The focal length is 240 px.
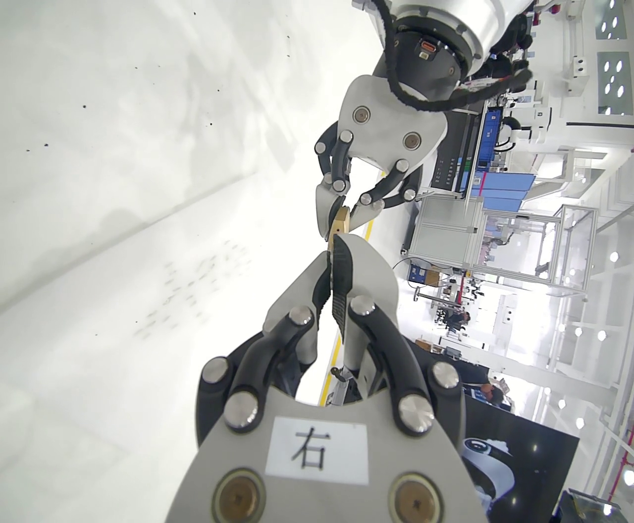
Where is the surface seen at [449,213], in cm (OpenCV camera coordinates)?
(167.3, -45.7, 306.5)

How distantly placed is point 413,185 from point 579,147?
7.503 metres

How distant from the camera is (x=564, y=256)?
2719mm

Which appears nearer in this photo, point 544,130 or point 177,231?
point 177,231

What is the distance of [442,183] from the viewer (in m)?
2.803

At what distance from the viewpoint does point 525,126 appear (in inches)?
126.19

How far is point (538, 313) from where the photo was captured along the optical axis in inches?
190.61

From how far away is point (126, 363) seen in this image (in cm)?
22.1

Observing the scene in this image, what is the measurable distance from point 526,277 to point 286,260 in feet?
10.455

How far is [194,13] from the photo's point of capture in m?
0.215

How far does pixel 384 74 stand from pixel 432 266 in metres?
3.538

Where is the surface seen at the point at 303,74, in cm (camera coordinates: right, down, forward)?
(-2.7, -25.7, 34.0)

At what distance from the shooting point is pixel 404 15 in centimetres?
13.7

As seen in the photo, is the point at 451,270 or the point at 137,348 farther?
the point at 451,270

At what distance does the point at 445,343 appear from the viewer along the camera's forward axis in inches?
228.28

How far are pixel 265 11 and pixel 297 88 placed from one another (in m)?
0.095

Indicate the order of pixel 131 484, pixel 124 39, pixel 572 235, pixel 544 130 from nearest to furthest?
pixel 124 39
pixel 131 484
pixel 572 235
pixel 544 130

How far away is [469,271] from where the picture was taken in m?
2.946

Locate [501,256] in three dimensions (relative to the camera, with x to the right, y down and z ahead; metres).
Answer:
(2.191, 0.094, 2.837)

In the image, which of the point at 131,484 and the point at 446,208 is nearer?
the point at 131,484

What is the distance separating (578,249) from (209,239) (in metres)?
4.109

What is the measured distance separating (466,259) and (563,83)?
509.6 centimetres

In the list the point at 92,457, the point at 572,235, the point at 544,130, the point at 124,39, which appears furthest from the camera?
the point at 544,130
